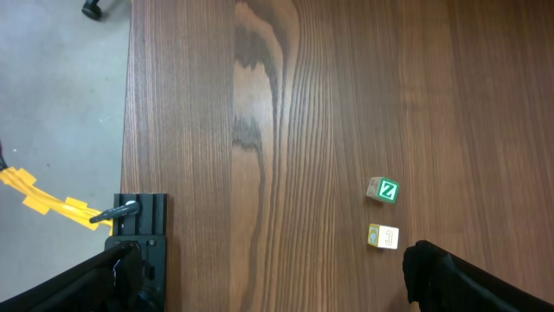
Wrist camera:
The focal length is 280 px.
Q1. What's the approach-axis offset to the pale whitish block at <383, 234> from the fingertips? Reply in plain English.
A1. Only counting the approach direction, the pale whitish block at <383, 234> is forward of the fingertip plane by 23.4 centimetres.

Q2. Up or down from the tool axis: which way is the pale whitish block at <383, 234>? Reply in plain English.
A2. In the end effector's frame, the vertical direction toward the pale whitish block at <383, 234> is down.

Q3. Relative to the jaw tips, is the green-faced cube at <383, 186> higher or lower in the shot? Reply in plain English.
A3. In the shot, the green-faced cube at <383, 186> appears higher than the jaw tips.

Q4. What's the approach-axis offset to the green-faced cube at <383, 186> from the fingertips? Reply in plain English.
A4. Only counting the approach direction, the green-faced cube at <383, 186> is forward of the fingertip plane by 27.0 centimetres.

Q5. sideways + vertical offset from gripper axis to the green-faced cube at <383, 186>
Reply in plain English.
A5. The sideways and vertical offset from the gripper's axis to the green-faced cube at <383, 186> is 15.2 centimetres to the right and 14.2 centimetres down.

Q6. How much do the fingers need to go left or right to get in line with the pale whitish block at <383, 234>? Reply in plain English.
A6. Relative to the jaws, the side-to-side position of the pale whitish block at <383, 234> is 14.9 centimetres to the right.

